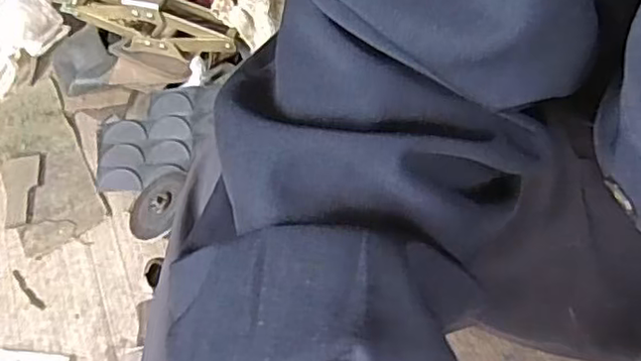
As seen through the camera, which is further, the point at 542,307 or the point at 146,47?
the point at 146,47

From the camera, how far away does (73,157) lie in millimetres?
964

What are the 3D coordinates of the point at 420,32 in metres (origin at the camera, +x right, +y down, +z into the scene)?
(0.037, -0.055, 0.226)

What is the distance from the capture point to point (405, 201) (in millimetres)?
248

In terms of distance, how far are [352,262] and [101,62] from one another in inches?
35.66

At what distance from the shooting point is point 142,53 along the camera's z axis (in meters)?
0.97

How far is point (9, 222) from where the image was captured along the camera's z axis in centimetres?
91.4

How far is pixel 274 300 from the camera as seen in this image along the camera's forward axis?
0.729 ft

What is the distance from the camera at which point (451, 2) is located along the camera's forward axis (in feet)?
0.73

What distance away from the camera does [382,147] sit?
24.0cm

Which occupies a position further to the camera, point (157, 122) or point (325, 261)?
point (157, 122)

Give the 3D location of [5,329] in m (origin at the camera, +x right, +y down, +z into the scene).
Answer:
(-0.380, 0.177, 0.827)

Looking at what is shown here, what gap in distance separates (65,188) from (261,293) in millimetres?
783

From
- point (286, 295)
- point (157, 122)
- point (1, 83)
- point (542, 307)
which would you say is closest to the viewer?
point (286, 295)

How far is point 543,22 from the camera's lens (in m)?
0.20

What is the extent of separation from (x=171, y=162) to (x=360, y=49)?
0.66 m

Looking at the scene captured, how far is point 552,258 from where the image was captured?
1.177 feet

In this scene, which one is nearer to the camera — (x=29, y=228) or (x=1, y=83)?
(x=29, y=228)

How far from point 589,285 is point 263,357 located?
0.23m

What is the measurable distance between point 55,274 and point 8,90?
1.184 feet

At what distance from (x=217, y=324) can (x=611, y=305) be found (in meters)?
0.25

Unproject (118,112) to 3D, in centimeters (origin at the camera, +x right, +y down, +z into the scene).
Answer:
(-30.7, -10.8, 99.1)

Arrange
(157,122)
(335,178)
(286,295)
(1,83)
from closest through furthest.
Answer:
(286,295) < (335,178) < (157,122) < (1,83)
